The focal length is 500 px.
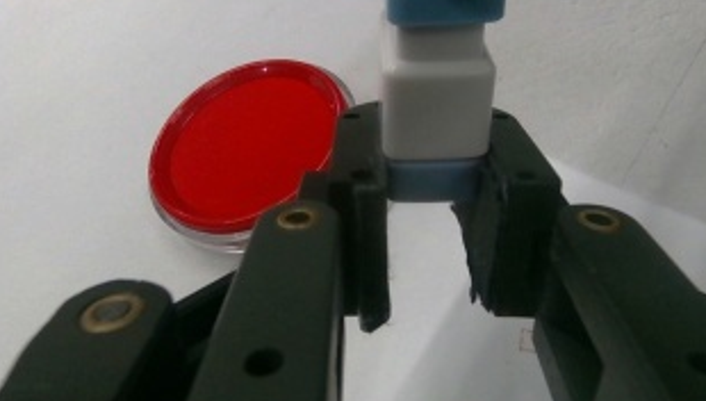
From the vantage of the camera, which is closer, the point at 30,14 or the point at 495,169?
the point at 495,169

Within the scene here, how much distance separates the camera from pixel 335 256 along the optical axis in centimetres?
7.2

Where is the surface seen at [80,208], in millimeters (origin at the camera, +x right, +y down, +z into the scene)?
(-110, 3, 208)

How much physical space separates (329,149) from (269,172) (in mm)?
22

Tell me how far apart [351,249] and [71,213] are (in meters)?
0.17

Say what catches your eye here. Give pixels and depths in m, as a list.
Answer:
- small blue-and-white block (436, 92): 0.079 m

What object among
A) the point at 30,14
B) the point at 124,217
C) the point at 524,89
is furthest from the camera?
the point at 30,14

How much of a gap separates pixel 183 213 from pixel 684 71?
17.7 cm

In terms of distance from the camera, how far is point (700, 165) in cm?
14.1

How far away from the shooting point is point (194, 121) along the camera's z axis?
0.639 ft

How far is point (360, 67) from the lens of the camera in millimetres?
205

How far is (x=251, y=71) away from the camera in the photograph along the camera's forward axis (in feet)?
0.65

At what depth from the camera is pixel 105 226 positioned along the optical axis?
199mm

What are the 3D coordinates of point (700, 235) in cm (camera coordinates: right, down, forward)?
(9.7, 1.0, 13.1)

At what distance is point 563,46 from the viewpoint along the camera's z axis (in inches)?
7.11

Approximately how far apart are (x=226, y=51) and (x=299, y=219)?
178mm

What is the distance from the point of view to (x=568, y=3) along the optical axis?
19.1 centimetres

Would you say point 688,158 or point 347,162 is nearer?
point 347,162
